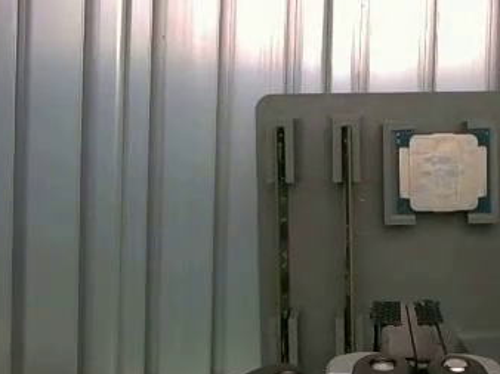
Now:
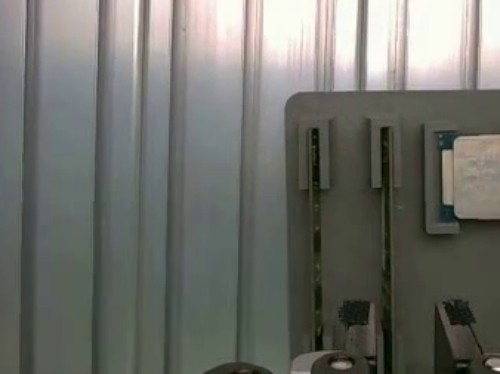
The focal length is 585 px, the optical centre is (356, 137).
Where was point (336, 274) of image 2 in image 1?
[303, 262]
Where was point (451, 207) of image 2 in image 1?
[408, 200]
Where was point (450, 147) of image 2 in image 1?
[406, 144]
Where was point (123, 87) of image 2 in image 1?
[107, 90]
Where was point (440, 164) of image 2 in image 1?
[397, 161]
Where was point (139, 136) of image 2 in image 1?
[122, 135]
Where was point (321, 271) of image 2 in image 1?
[289, 259]
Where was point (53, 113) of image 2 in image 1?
[42, 113]
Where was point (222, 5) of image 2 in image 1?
[198, 13]
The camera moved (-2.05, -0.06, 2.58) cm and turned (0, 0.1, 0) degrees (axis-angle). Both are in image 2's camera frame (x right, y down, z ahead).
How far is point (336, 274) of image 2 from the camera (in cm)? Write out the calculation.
Match in image 1: (303, 262)
Lens distortion: small
With the camera's turn undone = (303, 262) rotated by (0, -0.1, 0) degrees = (302, 262)
Shift in x = 302 - 336 = -34 px
Pixels from centre = 302 - 356 = -54 px
Depth = (focal length * move right - pixels from centre * move ahead) / shift = (585 * (-2.05) - (-54) * 2.58) / (-34) = (-1199.25 - (-139.32)) / (-34) = -1059.93 / (-34) = 31.2 cm
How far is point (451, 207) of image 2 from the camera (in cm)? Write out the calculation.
Match in image 1: (408, 200)
Lens distortion: small
With the camera's turn undone = (408, 200) rotated by (0, -0.1, 0) degrees = (407, 200)
Shift in x = 407 - 451 = -44 px
Pixels from centre = 407 - 356 = 51 px
Depth = (focal length * move right - pixels from centre * move ahead) / shift = (585 * (-2.05) - 51 * 2.58) / (-44) = (-1199.25 - 131.58) / (-44) = -1330.83 / (-44) = 30.2 cm
